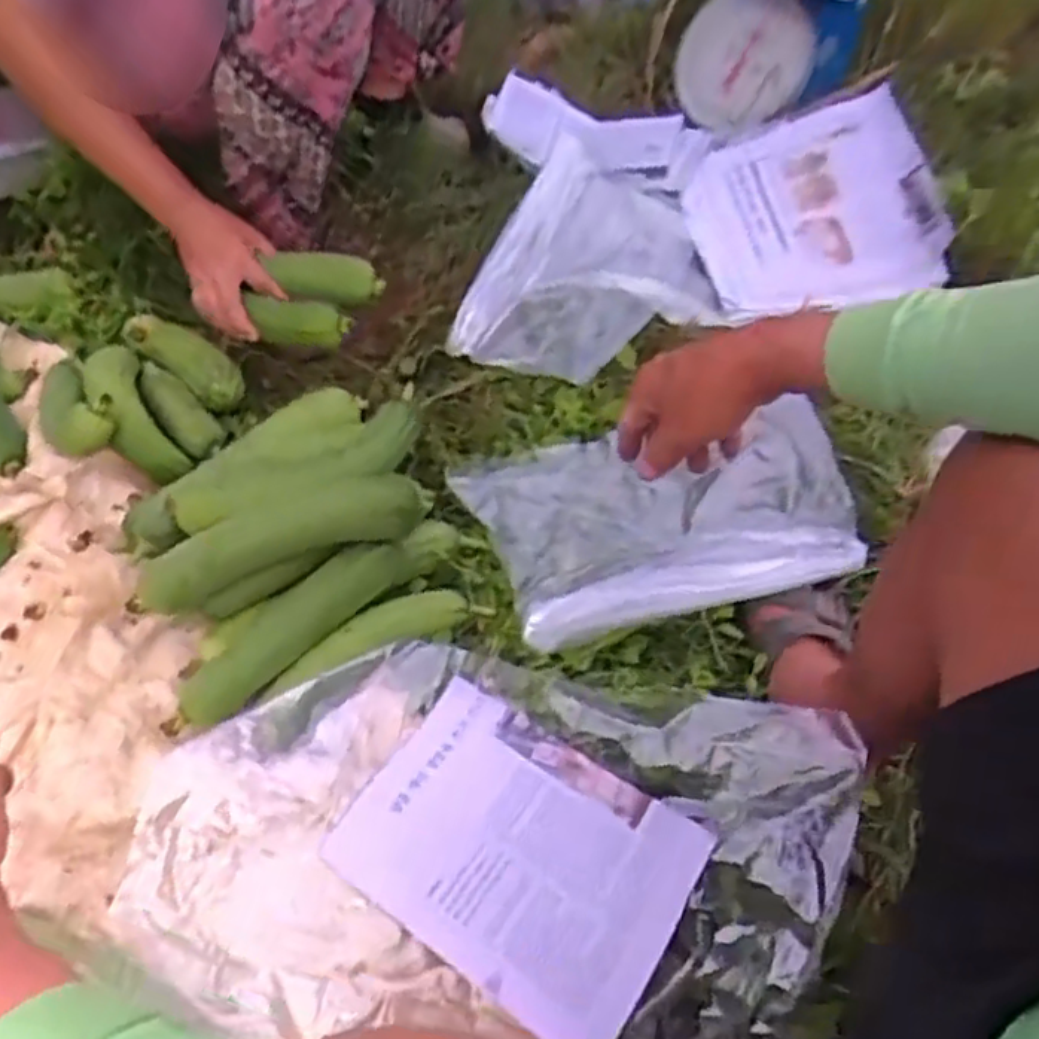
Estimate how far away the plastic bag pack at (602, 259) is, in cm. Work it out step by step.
Edge pixels: (583, 147), (454, 356)
Physical size ≈ 29.2 cm
Apparent size = √((583 − 454)² + (356 − 147)²) = 246 px
Focal length ≈ 910 px
Distance from the camera = focal length × physical size ÷ apparent size = 910 × 29.2 ÷ 246 = 108.0 cm
